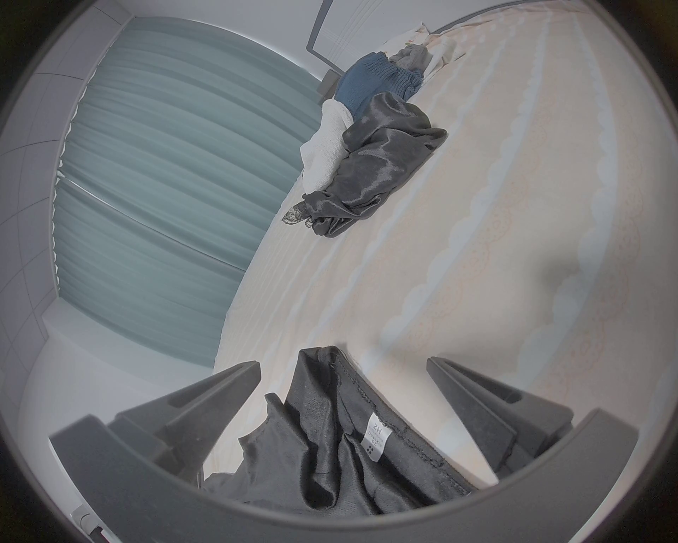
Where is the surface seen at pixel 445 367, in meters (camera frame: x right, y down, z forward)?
(0.051, 0.045, 0.074)

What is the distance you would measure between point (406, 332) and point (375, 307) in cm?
3.8

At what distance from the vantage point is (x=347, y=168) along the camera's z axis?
0.22 m

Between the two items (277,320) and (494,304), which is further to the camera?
(277,320)

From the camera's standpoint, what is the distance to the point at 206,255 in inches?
54.95

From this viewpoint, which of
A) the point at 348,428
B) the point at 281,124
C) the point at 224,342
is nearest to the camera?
the point at 348,428

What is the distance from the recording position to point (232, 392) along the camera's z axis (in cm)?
6.2

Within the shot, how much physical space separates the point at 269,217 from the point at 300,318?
55.04 inches

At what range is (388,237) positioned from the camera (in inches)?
6.74

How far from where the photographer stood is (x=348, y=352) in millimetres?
153

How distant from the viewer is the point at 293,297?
0.30 m

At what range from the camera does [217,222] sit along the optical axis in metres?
1.31

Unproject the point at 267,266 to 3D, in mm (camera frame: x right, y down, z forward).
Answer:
(-247, -19, 614)

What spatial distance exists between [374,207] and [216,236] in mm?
1589

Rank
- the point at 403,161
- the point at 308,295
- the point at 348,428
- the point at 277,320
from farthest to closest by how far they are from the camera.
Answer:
1. the point at 277,320
2. the point at 308,295
3. the point at 403,161
4. the point at 348,428

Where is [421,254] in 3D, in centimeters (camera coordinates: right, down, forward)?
(6.4, -1.4, 13.3)

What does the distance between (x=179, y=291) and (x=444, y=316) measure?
2.10 meters

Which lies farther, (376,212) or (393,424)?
(376,212)

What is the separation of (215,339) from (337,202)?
2309 millimetres

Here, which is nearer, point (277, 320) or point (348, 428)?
point (348, 428)

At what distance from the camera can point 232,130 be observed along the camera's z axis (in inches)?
40.42

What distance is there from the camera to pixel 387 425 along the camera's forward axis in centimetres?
9.4

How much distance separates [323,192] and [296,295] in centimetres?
16.7
